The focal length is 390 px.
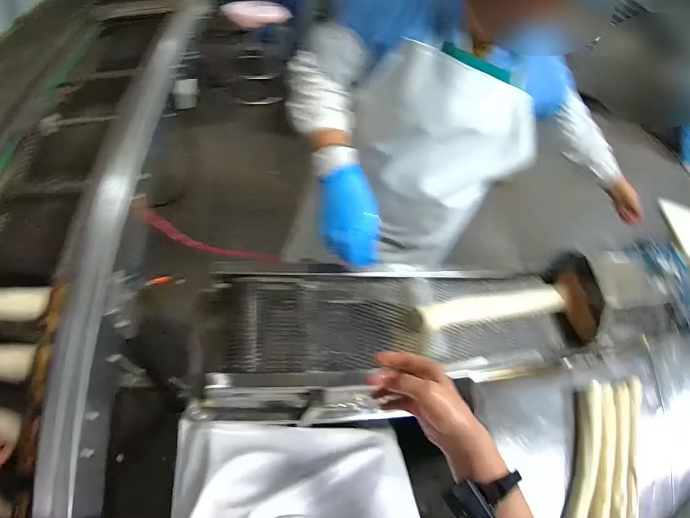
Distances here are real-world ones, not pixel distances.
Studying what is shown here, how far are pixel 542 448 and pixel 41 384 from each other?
80.7 centimetres

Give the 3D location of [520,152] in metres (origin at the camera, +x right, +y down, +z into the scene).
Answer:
(0.340, -0.191, 0.663)

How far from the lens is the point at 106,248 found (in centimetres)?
56.1

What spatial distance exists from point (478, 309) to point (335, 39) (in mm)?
541

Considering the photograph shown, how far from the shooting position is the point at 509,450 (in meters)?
0.57

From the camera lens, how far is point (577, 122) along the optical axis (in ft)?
2.31

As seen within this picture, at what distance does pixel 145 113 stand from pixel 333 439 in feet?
2.69

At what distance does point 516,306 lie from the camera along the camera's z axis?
712 millimetres

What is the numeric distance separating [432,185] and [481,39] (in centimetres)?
27.6

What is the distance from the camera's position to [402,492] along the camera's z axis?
0.60 metres

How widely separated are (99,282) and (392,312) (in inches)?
18.90

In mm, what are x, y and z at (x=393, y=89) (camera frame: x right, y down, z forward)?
(88, -267, 581)

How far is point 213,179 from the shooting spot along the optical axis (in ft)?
4.78

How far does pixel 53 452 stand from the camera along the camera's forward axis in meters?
0.36

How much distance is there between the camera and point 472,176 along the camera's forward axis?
686 mm

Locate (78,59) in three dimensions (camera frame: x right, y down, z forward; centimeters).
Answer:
(-105.5, -83.6, 116.1)

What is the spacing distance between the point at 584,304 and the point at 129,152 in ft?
3.30

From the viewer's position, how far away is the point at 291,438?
2.152 feet
